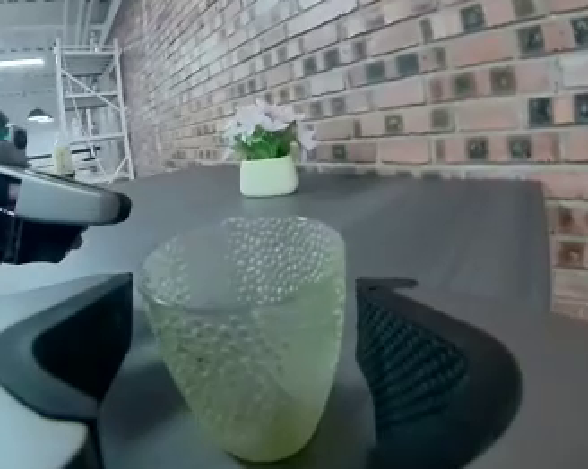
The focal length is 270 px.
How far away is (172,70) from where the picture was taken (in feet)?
3.826

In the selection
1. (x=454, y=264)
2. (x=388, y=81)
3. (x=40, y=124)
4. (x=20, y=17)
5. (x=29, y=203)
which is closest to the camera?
(x=29, y=203)

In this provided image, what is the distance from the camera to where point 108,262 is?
0.302m

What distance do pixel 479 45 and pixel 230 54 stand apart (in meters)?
0.802

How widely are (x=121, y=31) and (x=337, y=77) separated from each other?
98.53 inches

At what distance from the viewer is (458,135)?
18.73 inches

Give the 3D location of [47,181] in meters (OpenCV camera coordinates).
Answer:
(-0.178, -0.026, 0.146)

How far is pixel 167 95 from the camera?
4.255 ft

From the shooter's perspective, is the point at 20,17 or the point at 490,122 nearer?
the point at 490,122

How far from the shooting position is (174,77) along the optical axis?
1.174 meters

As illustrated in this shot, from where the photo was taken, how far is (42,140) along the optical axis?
3221 mm

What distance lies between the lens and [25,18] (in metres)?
1.544

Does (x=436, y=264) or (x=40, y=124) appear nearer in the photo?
(x=436, y=264)

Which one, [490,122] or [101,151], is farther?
[101,151]

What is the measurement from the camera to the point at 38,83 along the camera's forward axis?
2.768m

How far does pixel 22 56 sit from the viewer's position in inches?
94.77

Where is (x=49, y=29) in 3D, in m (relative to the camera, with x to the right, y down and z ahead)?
(-3.111, -2.415, 1.867)

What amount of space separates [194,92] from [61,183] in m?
1.151

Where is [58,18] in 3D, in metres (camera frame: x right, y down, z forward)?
(-2.925, -2.508, 1.814)

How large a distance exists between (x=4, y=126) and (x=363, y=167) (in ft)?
2.191

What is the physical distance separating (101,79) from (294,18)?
321.5cm

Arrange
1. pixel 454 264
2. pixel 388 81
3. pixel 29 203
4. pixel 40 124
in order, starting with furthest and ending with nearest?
1. pixel 40 124
2. pixel 388 81
3. pixel 454 264
4. pixel 29 203

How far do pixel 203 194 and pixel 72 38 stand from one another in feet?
12.987
